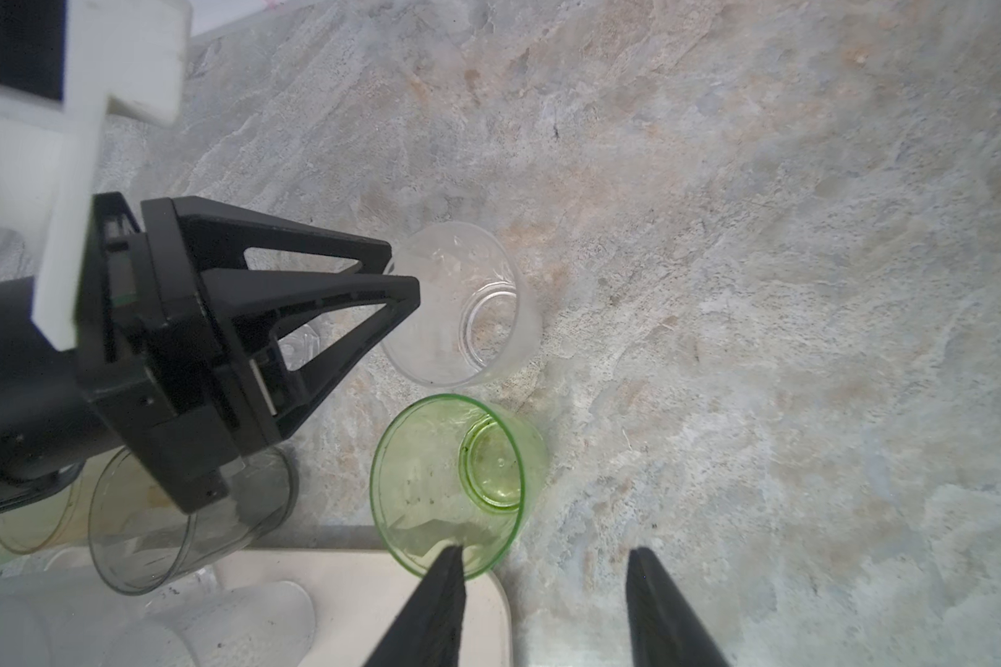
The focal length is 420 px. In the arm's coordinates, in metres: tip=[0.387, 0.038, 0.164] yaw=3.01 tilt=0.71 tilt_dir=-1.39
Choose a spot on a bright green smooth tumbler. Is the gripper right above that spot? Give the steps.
Bright green smooth tumbler: pixel (460, 466)
Where the gripper would land: (609, 480)
Error right in the picture ≈ -0.088 m
Error up in the picture ≈ 0.007 m
Picture right, in the arm's axes = (cos(yaw), sin(yaw)) = (cos(3.01), sin(3.01)) = (-0.991, 0.131)
Picture up, in the arm's axes = (-sin(yaw), cos(yaw)) = (-0.131, -0.991)
Move = error right × picture right + error up × picture up = -0.088 × (-0.991, 0.131) + 0.007 × (-0.131, -0.991) = (0.086, -0.018) m
New position = tip + move = (0.387, 0.038) + (0.086, -0.018) = (0.473, 0.020) m
Length of the move = √(0.086² + (-0.018)²) = 0.088 m
Lined up (within 0.02 m)? 0.088 ≥ 0.02, so no
